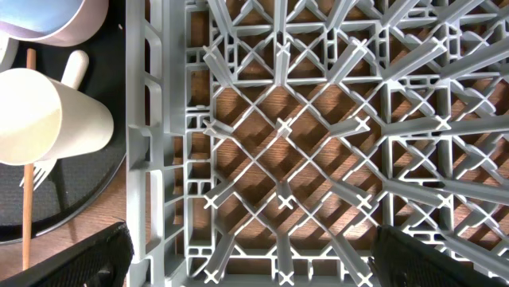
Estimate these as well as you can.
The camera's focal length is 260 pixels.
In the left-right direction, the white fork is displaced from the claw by 19.6 centimetres left.
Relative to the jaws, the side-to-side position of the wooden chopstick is 25.6 centimetres left.
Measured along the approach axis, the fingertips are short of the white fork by 22.0 centimetres.
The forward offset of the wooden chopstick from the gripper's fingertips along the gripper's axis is 23.5 centimetres.
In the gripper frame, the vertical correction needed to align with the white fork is 3.0 centimetres up.
